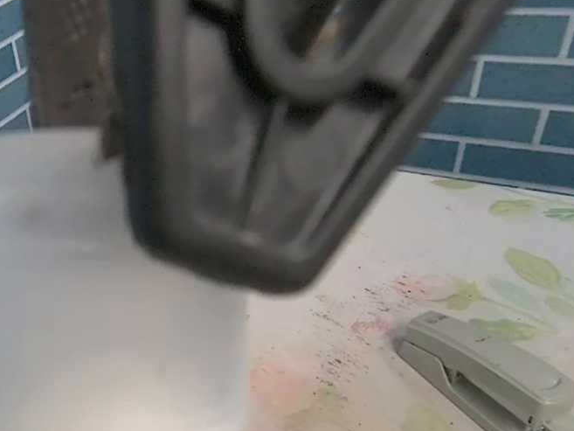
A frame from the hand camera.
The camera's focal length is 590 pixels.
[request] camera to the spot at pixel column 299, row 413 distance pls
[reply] approx. 42.5 cm
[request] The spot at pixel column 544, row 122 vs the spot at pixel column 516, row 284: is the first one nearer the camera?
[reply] no
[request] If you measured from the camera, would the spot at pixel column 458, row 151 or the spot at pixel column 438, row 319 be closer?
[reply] the spot at pixel column 438, row 319
